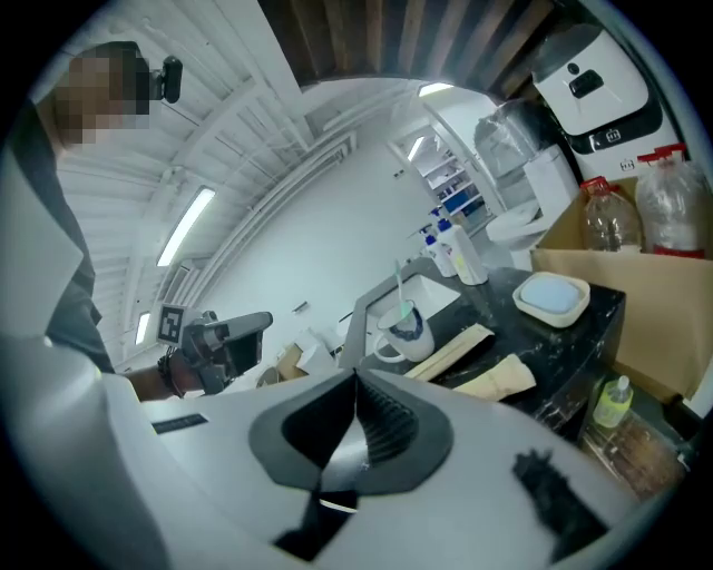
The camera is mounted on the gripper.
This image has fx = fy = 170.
Prompt: Tell me if the point at (351, 231) is farther away than the point at (418, 143). True or false?
Response: False.

Prompt: I'm checking: the point at (348, 179) further than 3 m from the camera? True or false?
Response: False.

Prompt: From the camera, how far is the point at (261, 189)?
Response: 2.19 m.

